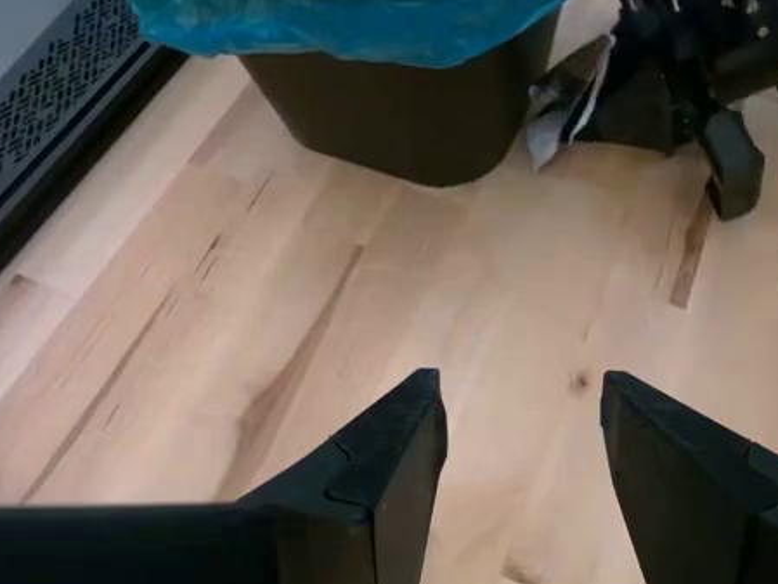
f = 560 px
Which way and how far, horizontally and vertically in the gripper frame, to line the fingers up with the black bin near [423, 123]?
3.7 centimetres left and 4.4 centimetres up.

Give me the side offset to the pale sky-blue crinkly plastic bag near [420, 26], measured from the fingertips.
3.0 centimetres left.

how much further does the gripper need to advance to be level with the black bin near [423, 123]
Approximately 20.0 centimetres.

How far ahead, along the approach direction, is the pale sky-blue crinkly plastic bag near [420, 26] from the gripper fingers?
Approximately 11.6 centimetres.

